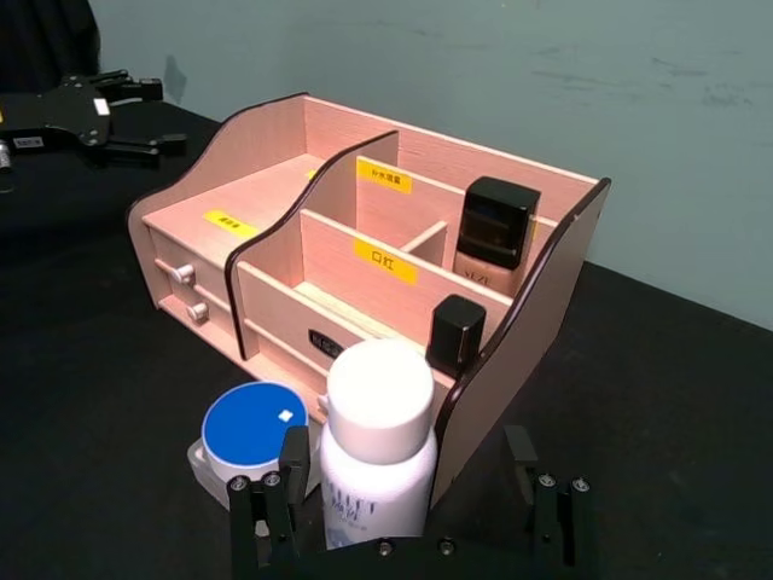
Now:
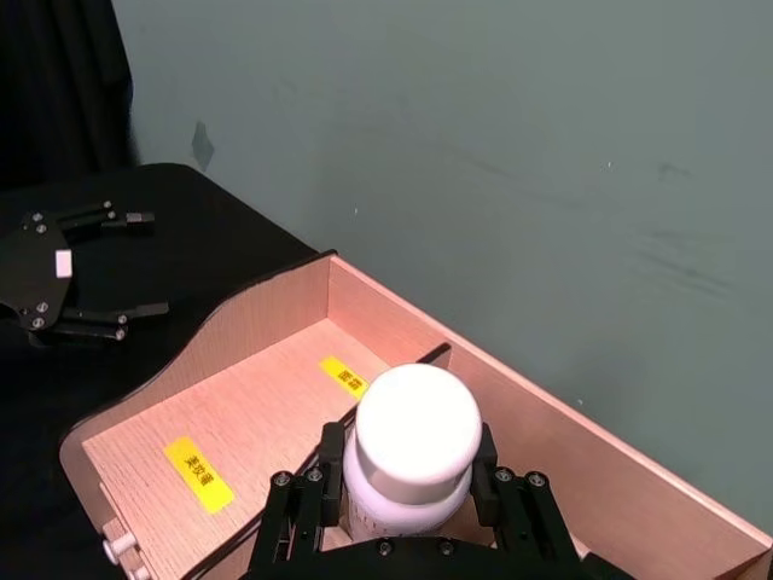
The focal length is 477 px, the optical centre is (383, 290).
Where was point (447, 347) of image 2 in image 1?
[394, 132]
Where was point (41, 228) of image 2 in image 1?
[78, 85]
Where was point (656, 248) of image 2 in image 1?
[542, 65]
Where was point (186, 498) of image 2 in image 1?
[222, 232]
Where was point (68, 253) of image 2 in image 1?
[103, 100]
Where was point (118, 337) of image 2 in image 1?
[153, 153]
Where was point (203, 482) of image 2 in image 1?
[233, 227]
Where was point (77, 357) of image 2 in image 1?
[107, 222]
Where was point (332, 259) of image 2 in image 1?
[305, 98]
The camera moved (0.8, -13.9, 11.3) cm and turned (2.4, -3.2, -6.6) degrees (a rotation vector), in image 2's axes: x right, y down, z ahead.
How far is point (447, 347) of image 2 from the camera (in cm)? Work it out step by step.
In image 1: (394, 132)
Lens distortion: small
Corrected for the turn = (394, 132) rotated by (-2.4, 3.2, 6.6) degrees = (437, 157)
Shift in y = 157 - 347 = -190 px
Pixels from centre = 157 - 290 = -133 px
Depth = (focal length * move down - pixels from centre * move ahead) / shift = (477 * (-13.9) - (-133) * 11.3) / (-190) = (-6630.3 - (-1502.9)) / (-190) = -5127.4 / (-190) = 27.0 cm
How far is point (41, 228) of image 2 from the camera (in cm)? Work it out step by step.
In image 1: (78, 85)
Lens distortion: small
Corrected for the turn = (78, 85) rotated by (-2.4, 3.2, 6.6) degrees = (142, 84)
Shift in y = 84 - 228 = -144 px
Pixels from centre = 84 - 290 = -206 px
Depth = (focal length * move down - pixels from centre * move ahead) / shift = (477 * (-13.9) - (-206) * 11.3) / (-144) = (-6630.3 - (-2327.8)) / (-144) = -4302.5 / (-144) = 29.9 cm
